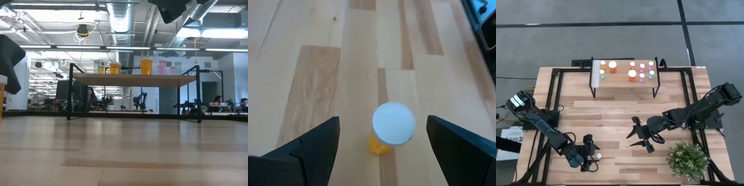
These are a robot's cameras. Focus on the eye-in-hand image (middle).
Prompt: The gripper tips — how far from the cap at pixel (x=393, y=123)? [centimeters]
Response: ~1.2 cm.

